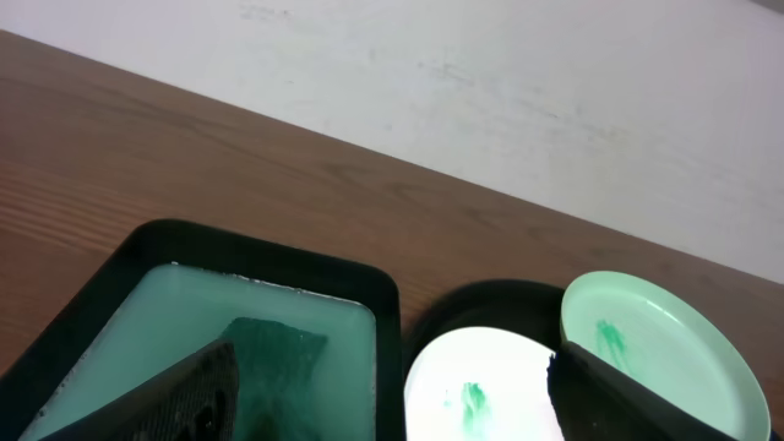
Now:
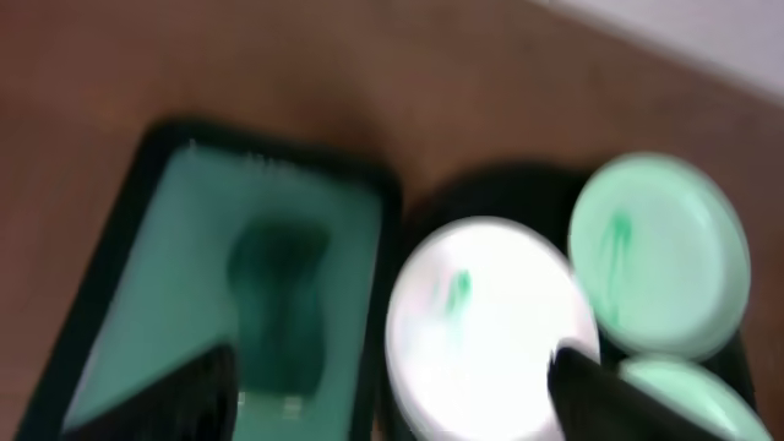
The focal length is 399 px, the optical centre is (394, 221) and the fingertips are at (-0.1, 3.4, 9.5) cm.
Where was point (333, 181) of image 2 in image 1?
[326, 300]
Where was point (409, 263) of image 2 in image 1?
[415, 369]
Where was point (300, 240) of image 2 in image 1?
[296, 335]
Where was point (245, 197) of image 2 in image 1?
[230, 306]
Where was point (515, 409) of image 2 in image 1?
out of view
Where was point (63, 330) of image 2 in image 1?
out of view
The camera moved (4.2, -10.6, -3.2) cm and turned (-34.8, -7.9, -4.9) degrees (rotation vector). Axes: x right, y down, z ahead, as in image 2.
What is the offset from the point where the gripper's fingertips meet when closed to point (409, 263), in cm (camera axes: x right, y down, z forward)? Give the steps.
Match in image 1: (415, 369)
Lens distortion: small
With the camera's turn undone = (415, 369) rotated by (34.8, 7.9, 4.9) degrees = (469, 122)
Disparity in y = 122 − 263 = -141 px
Pixels from centre = 122 − 221 = -99 px
Depth = (focal length × move down − pixels from centre × move ahead) / disparity = (399 × (-10.6) − (-99) × (-3.2)) / (-141) = (-4229.4 − 316.8) / (-141) = -4546.2 / (-141) = 32.2 cm
Right of the camera = (x − centre x) × depth / focal length = (409 − 394) × 32.2 / 399 = 1.2 cm
Down from the camera = (y − centre y) × depth / focal length = (263 − 221) × 32.2 / 399 = 3.4 cm
Offset = (right, down, depth) − fingertips = (1.2, 3.4, 32.2) − (-0.1, 3.4, 9.5) = (1.3, 0.0, 22.7) cm
Is that point where the fingertips would close? no
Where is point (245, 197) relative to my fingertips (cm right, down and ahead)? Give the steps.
Match in image 1: (230, 306)
Lens distortion: small
With the camera's turn undone = (230, 306) rotated by (34.8, 7.9, 4.9) degrees = (288, 42)
Disparity in y = 42 − 197 = -155 px
Pixels from centre = 42 − 221 = -179 px
Depth = (focal length × move down − pixels from centre × move ahead) / disparity = (399 × (-10.6) − (-179) × (-3.2)) / (-155) = (-4229.4 − 572.8) / (-155) = -4802.2 / (-155) = 31.0 cm
Right of the camera = (x − centre x) × depth / focal length = (245 − 394) × 31.0 / 399 = -11.6 cm
Down from the camera = (y − centre y) × depth / focal length = (197 − 221) × 31.0 / 399 = -1.9 cm
Offset = (right, down, depth) − fingertips = (-11.6, -1.9, 31.0) − (-0.1, 3.4, 9.5) = (-11.5, -5.3, 21.5) cm
Is that point where the fingertips would close? no
